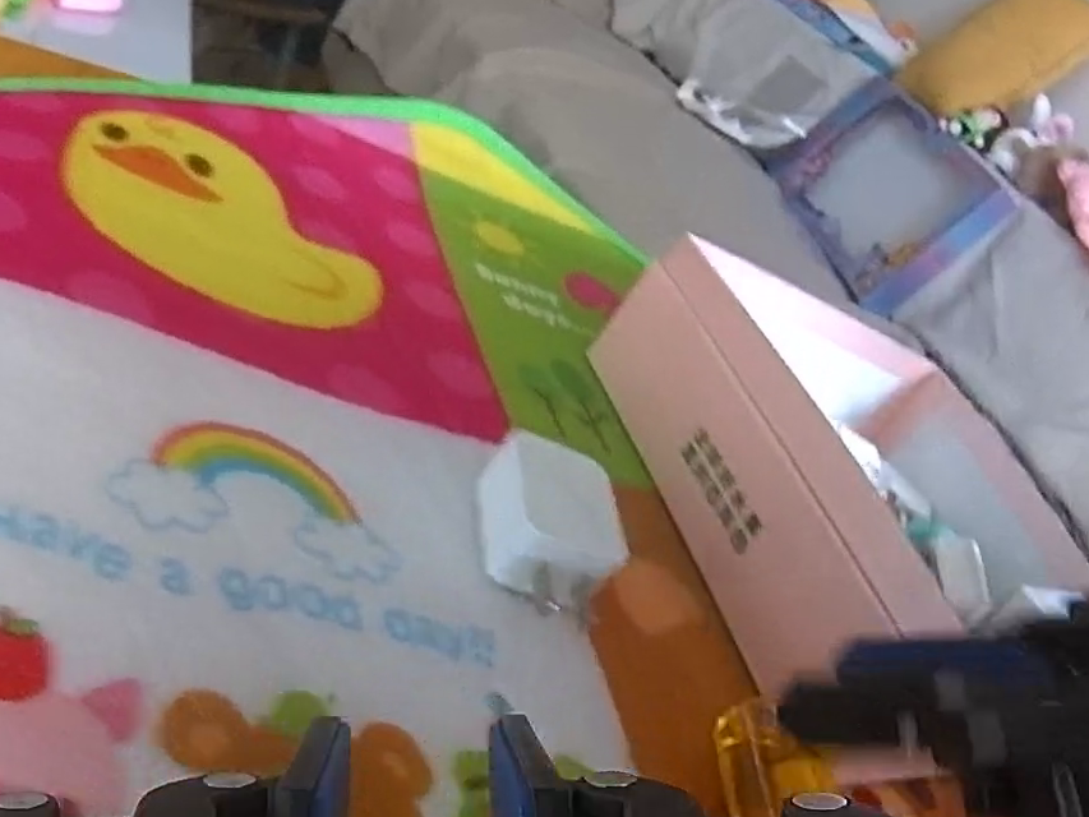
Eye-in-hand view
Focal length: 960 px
Q: Would you say the white plug charger is wider than 2cm?
A: yep
Q: Could you work out how the white plug charger at column 548, row 527 must move to reach the red label at column 752, row 751, in terms of the camera's left/right, up/down and forward/back? Use centimetres.
A: 6cm right; 6cm down; 1cm back
Q: what sideways direction should the open pink box at column 746, row 419 move in to be centred in the image horizontally?
A: left
Q: Taking the open pink box at column 746, row 419 as the starting point, is the red label up or down in the frame?
A: down
